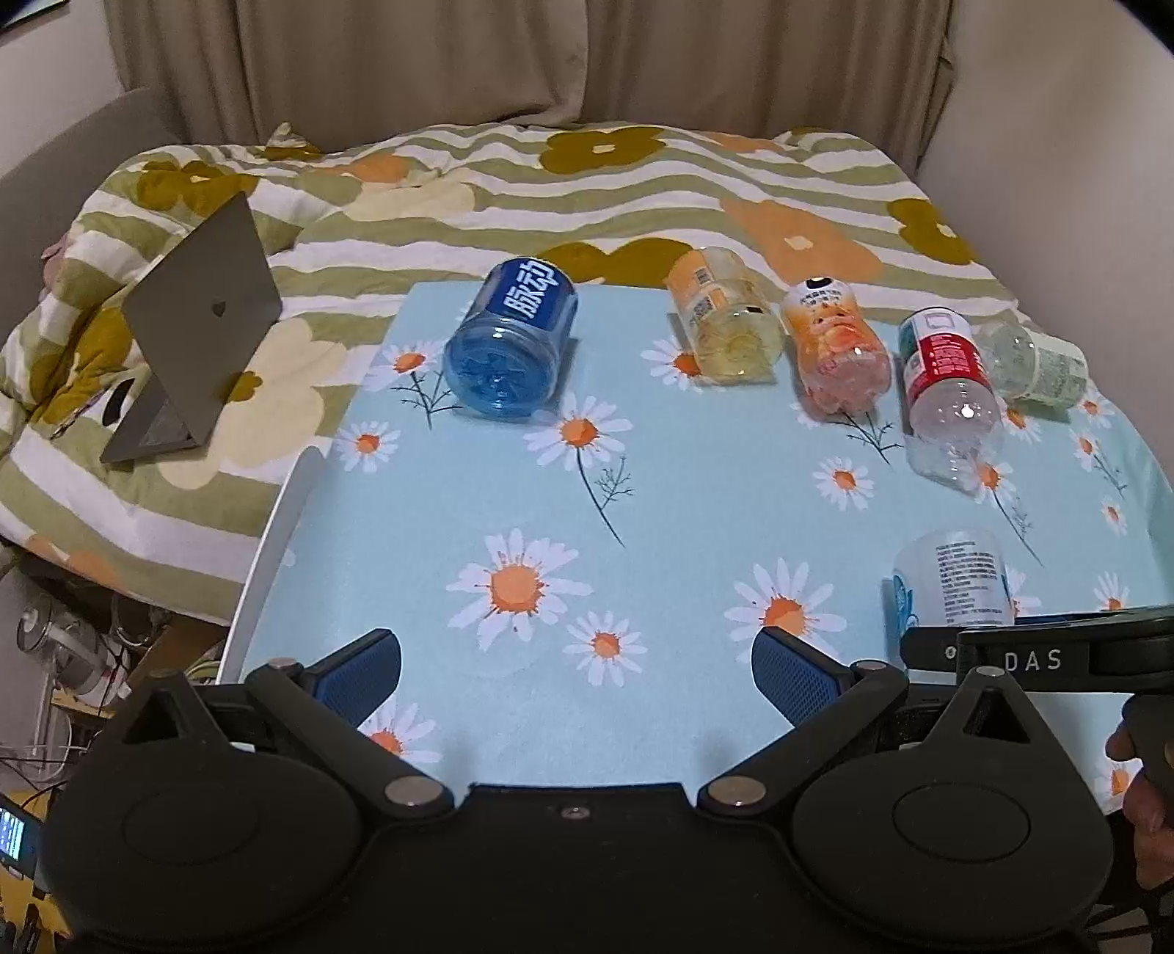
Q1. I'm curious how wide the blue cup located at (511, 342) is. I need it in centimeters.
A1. 6.3

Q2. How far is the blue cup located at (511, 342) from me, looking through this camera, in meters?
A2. 0.283

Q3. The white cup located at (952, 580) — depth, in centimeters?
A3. 20.8

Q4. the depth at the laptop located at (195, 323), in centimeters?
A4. 50.3

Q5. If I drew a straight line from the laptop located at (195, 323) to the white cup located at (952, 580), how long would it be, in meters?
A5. 0.731

